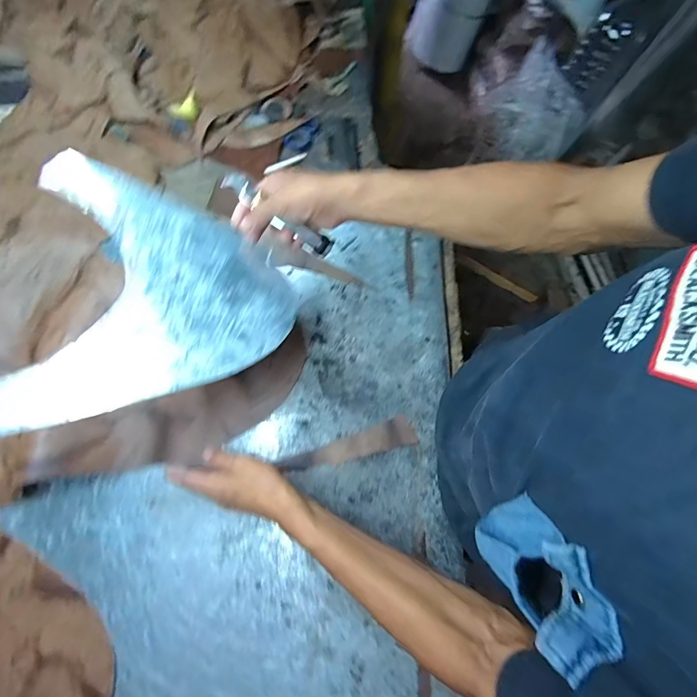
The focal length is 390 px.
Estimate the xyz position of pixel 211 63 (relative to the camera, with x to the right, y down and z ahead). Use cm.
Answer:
(-26.1, -54.5, 74.0)

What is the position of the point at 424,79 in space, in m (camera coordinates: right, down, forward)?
(0.383, -1.364, 1.962)

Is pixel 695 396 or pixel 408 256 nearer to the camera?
pixel 695 396

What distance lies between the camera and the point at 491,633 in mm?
324

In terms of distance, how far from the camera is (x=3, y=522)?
49.2 cm

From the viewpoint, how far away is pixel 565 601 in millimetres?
246

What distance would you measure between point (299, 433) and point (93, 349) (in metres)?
0.260

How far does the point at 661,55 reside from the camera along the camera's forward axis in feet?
4.321

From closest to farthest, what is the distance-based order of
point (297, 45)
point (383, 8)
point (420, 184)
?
point (420, 184) → point (297, 45) → point (383, 8)

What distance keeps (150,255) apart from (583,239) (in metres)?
0.444

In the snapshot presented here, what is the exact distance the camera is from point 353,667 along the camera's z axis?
0.442m

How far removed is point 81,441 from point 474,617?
0.482 meters

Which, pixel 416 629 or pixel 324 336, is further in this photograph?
pixel 324 336

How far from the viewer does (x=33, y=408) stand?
0.356 m

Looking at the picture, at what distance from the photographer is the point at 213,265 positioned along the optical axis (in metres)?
0.456

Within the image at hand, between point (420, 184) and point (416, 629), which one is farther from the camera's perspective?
point (420, 184)

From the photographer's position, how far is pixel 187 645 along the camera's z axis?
452mm

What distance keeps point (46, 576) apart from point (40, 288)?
15.51 inches

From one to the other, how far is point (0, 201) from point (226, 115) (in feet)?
1.314

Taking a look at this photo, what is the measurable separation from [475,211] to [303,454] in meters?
0.358

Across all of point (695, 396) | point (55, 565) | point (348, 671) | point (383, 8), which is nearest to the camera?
point (695, 396)

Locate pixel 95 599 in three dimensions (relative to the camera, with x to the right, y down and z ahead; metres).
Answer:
(-0.310, 0.307, 0.473)

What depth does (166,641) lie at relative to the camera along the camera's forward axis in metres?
0.456
